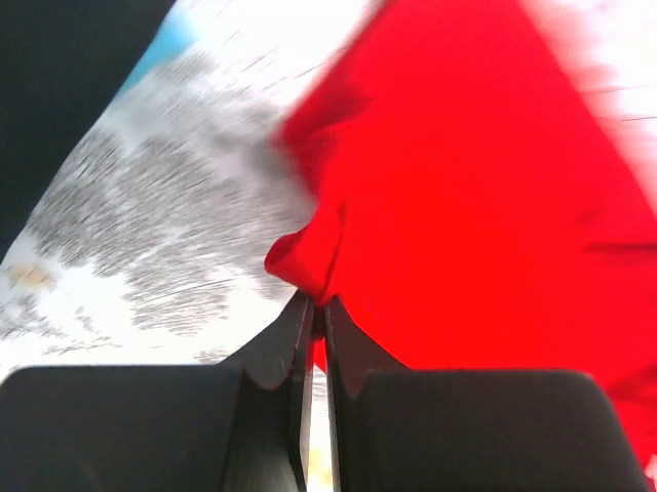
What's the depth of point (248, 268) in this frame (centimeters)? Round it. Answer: ~22 cm
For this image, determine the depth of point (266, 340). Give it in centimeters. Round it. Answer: ~9 cm
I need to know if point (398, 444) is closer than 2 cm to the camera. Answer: nope
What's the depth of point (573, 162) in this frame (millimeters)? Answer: ~240 mm
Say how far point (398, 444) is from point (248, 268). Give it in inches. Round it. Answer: ~7 in
